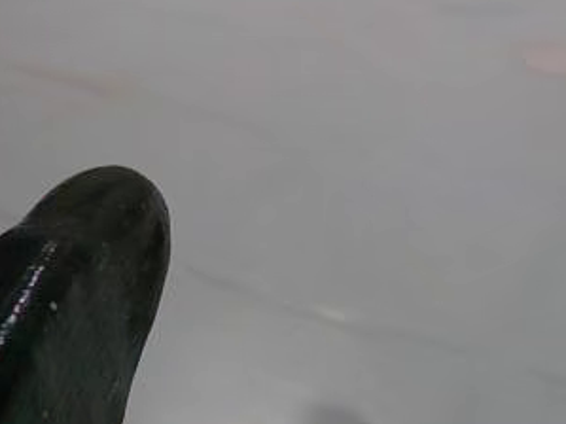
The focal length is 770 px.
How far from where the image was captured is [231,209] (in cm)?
28.6

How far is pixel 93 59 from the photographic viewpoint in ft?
1.340

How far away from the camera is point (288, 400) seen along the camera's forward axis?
0.678 ft

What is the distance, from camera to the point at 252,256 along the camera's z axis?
0.858 ft

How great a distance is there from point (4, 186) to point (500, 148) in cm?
20.5

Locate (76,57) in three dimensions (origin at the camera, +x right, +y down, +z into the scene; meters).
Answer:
(-0.107, -0.081, 0.410)

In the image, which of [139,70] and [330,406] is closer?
[330,406]

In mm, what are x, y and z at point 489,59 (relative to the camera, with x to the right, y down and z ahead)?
(121, -90, 441)

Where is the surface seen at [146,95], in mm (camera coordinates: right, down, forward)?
(-64, -56, 373)

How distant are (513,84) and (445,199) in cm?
14.2

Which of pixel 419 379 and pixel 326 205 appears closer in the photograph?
pixel 419 379

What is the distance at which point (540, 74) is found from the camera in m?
0.423

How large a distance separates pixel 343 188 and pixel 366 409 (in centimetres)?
11.6

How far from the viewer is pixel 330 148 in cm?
33.3

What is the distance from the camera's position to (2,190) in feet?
0.963

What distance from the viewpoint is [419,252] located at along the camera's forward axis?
267 mm

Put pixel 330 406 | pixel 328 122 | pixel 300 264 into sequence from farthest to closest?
pixel 328 122 → pixel 300 264 → pixel 330 406

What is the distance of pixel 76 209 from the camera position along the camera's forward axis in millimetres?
87

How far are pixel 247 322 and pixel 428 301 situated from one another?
0.187 ft

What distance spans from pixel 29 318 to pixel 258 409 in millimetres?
142

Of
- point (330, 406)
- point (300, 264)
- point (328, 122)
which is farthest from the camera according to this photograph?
point (328, 122)

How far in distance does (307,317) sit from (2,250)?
164 mm
